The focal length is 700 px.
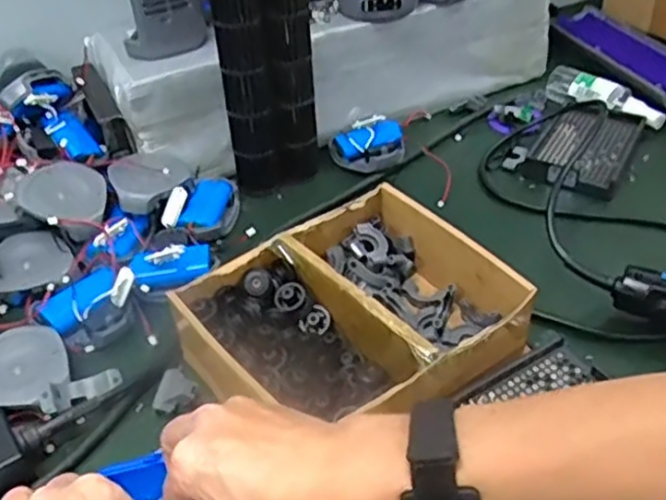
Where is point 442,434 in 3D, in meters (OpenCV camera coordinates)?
(0.049, 0.083, 0.313)

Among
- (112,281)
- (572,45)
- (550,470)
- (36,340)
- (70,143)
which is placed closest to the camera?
(550,470)

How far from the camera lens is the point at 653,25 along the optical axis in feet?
3.194

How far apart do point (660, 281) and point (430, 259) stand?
0.173m

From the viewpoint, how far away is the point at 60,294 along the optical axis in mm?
552

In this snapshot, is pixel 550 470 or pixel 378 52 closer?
pixel 550 470

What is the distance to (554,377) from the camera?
1.611ft

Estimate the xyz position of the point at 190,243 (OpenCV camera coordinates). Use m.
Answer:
(-0.128, -0.006, 0.625)

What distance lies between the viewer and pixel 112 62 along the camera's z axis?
66.3cm

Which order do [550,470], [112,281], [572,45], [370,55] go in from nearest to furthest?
1. [550,470]
2. [112,281]
3. [370,55]
4. [572,45]

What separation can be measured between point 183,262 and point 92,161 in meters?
0.158

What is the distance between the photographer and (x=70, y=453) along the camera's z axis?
47.7 cm

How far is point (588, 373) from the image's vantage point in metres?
0.490

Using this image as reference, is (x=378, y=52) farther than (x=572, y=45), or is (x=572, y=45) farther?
(x=572, y=45)

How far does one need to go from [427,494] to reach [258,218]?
1.344ft

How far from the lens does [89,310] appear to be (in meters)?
0.550

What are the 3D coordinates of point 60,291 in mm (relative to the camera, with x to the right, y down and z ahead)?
(-217, 33, 554)

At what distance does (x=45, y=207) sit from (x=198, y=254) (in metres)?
0.137

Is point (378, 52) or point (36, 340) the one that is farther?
point (378, 52)

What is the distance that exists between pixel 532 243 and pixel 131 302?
0.344m

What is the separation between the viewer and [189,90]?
0.655 meters

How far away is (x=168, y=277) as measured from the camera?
58.1cm

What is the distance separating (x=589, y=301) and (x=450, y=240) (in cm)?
12.6
